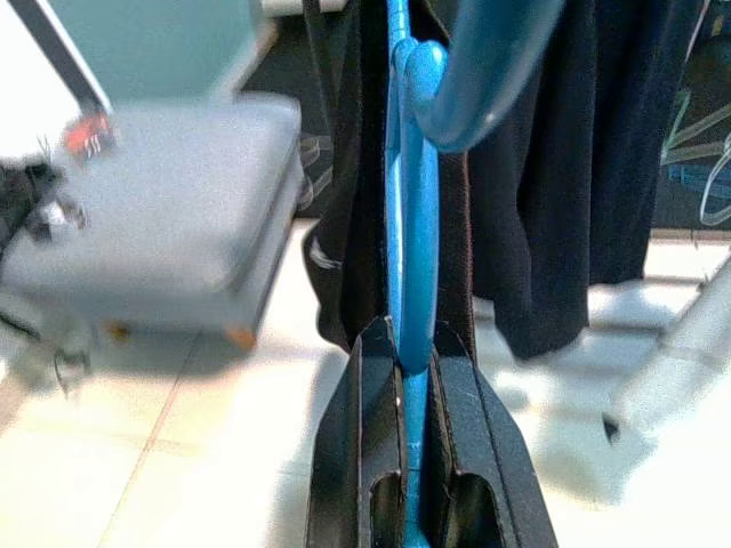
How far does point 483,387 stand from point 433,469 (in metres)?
0.017

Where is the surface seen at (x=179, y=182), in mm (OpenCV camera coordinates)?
(-353, -161, 875)

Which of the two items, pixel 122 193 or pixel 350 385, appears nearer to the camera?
pixel 350 385

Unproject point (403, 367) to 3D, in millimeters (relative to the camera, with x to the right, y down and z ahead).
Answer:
(7, 18, 80)

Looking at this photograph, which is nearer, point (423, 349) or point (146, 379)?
point (423, 349)

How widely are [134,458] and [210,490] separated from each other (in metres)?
0.183

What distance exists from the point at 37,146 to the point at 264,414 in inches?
31.51

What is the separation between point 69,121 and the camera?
3.677 ft

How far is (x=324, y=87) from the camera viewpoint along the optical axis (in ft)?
1.722

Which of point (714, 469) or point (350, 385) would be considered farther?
point (714, 469)

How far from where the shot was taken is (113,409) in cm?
97.1

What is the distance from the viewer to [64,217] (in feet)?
2.703

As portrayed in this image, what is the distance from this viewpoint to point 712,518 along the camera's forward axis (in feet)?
2.206

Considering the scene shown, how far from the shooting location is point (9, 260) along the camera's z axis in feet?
2.635

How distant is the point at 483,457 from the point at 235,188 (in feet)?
2.735

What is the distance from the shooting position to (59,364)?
1074 mm

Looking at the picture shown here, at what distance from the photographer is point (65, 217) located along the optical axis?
0.824 metres

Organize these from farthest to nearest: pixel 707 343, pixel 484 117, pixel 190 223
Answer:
pixel 190 223
pixel 707 343
pixel 484 117

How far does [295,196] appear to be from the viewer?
110.4 cm

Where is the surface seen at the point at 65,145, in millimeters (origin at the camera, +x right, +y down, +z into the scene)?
(-671, -270, 1024)

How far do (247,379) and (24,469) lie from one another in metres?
0.465

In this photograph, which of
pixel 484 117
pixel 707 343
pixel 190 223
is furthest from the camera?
pixel 190 223

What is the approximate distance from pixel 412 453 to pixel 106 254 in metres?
0.840
